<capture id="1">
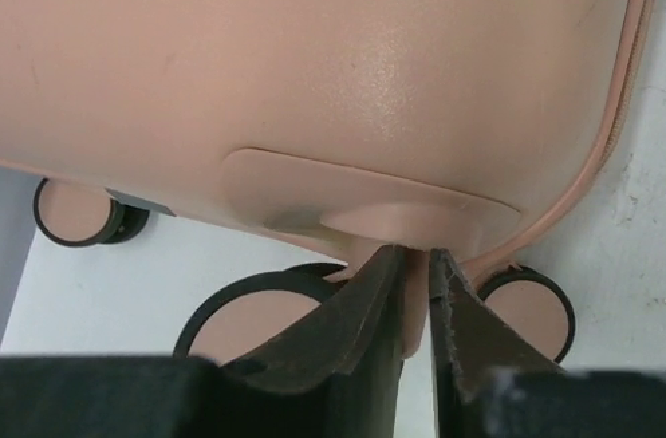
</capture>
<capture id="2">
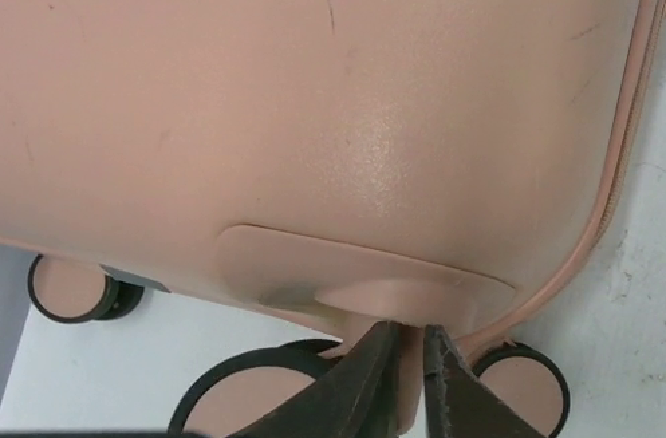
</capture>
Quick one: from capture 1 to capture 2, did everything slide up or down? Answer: down
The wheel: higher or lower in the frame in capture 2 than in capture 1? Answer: lower
